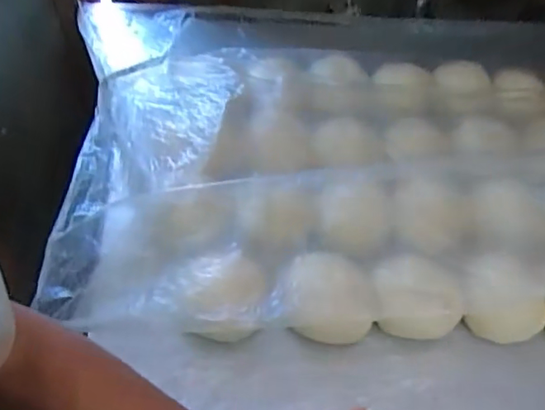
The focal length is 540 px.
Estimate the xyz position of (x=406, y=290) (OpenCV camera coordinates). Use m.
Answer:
(0.141, 0.090, 0.568)

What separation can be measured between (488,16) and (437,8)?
83 mm

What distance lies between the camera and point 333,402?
0.543 metres

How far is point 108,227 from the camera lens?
57.3 centimetres

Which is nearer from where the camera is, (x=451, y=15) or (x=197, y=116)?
(x=197, y=116)

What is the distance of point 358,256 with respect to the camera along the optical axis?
58.2cm

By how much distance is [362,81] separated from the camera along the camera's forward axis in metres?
0.711

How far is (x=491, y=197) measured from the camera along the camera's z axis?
1.962 feet

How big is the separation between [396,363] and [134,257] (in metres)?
0.296

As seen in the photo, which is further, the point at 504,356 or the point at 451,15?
the point at 451,15

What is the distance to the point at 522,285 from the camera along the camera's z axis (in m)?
0.545

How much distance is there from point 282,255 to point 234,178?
0.096m

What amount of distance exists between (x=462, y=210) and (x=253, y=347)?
0.277 m

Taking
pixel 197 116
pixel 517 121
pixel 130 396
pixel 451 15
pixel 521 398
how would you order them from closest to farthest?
pixel 130 396
pixel 521 398
pixel 197 116
pixel 517 121
pixel 451 15

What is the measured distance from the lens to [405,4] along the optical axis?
1048 millimetres

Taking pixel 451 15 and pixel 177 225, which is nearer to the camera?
pixel 177 225

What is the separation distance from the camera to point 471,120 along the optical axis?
70.3 centimetres

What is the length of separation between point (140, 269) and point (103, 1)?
1.701 ft

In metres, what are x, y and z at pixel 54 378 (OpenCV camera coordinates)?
(-0.157, 0.124, 0.388)

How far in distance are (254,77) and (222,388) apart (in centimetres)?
37.3

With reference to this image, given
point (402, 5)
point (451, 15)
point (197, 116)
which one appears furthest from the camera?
point (402, 5)

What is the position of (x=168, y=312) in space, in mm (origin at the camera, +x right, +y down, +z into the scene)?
(-101, 104, 523)

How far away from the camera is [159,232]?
0.570 metres
